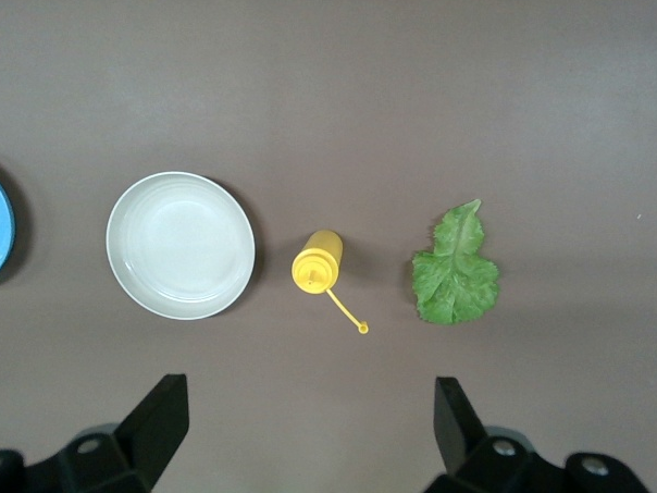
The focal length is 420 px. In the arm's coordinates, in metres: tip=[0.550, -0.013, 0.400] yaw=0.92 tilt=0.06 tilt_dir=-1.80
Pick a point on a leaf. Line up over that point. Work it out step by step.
Leaf: at (455, 286)
Going straight down, the gripper lands at: (348, 236)
Gap right in the image ≈ 0.139 m
Gap up in the image ≈ -0.064 m
Image right, in the arm's axes = (cos(yaw), sin(yaw)) = (cos(0.92), sin(0.92)) = (0.606, 0.796)
Image up, in the arm's axes = (-sin(yaw), cos(yaw)) = (-0.796, 0.606)
Move = gap right × image right + gap up × image up = 0.139 × (0.606, 0.796) + (-0.064) × (-0.796, 0.606) = (0.135, 0.072) m
Target = tip + move = (0.550, -0.013) + (0.135, 0.072) = (0.685, 0.059) m
Distance to move = √(0.135² + 0.072²) = 0.153 m
Lined up before the move (within 0.02 m)? 0.153 ≥ 0.02, so no
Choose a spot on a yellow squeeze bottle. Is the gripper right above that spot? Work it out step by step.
Yellow squeeze bottle: at (317, 263)
Going straight down, the gripper lands at: (348, 236)
Gap right in the image ≈ -0.026 m
Gap up in the image ≈ -0.006 m
Image right, in the arm's axes = (cos(yaw), sin(yaw)) = (cos(0.92), sin(0.92)) = (0.606, 0.796)
Image up, in the arm's axes = (-sin(yaw), cos(yaw)) = (-0.796, 0.606)
Move = gap right × image right + gap up × image up = -0.026 × (0.606, 0.796) + (-0.006) × (-0.796, 0.606) = (-0.011, -0.024) m
Target = tip + move = (0.550, -0.013) + (-0.011, -0.024) = (0.539, -0.037) m
Distance to move = √((-0.011)² + (-0.024)²) = 0.026 m
Lined up (within 0.02 m)? 0.026 ≥ 0.02, so no
